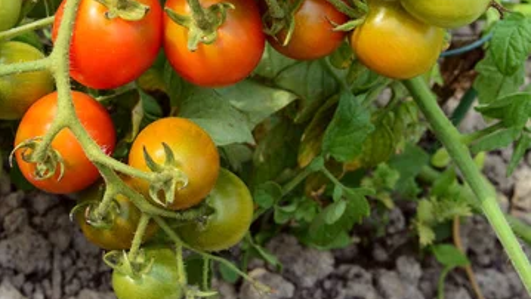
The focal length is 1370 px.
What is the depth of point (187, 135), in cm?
52.6
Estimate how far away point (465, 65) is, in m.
0.715
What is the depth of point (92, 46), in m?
0.513
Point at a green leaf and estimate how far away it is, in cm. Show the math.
Pixel: (228, 107)
Endpoints: (172, 104), (292, 101)
Apparent size = √((292 - 172)² + (104 - 101)²) = 120 px
Real size ≈ 5.1 cm
Distance from the camera = focal length · real size / apparent size = 1370 · 5.1 / 120 = 58.2 cm
